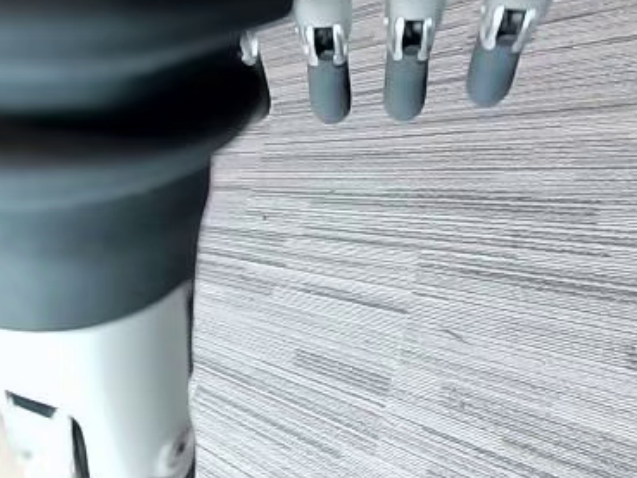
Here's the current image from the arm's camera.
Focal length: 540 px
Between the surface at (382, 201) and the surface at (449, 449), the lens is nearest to the surface at (449, 449).
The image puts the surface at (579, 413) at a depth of 0.63 m.
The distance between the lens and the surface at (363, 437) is 0.80 m.
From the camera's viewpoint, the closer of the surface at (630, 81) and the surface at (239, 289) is the surface at (630, 81).
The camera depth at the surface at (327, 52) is 0.15 m.
